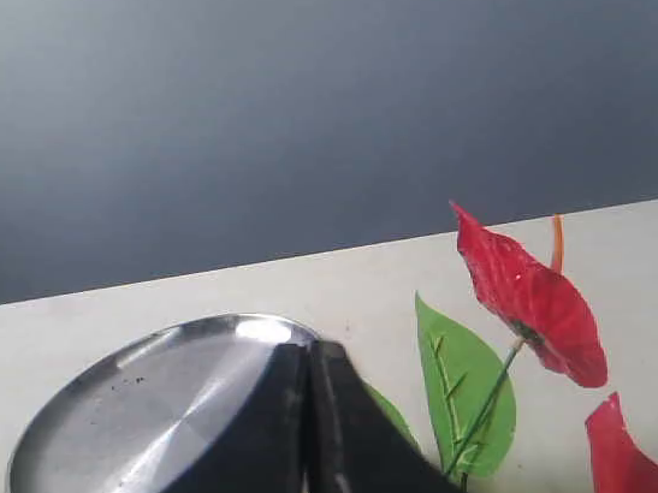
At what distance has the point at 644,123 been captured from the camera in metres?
0.89

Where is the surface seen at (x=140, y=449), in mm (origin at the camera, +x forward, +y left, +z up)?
(442, 139, -149)

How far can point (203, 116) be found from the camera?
913 mm

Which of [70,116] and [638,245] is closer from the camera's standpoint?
[638,245]

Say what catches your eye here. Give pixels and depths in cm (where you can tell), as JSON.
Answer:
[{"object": "red flower", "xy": [531, 306]}, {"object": "steel plate", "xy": [135, 420], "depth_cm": 47.1}]

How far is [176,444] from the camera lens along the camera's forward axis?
17.21 inches

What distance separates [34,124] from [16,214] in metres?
0.17

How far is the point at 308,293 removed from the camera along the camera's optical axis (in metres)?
0.59

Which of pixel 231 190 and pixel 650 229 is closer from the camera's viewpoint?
pixel 650 229

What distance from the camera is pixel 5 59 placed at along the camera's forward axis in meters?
0.89

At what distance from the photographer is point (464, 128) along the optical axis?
0.90 metres

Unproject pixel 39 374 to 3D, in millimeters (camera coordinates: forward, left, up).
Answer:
(587, 286, -126)

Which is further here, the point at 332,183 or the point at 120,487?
the point at 332,183

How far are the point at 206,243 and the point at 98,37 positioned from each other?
1.197 feet

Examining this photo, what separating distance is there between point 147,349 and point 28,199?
58.7cm

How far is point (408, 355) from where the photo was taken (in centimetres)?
47.0

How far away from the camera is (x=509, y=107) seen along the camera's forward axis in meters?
0.88

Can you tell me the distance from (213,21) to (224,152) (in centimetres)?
19.8
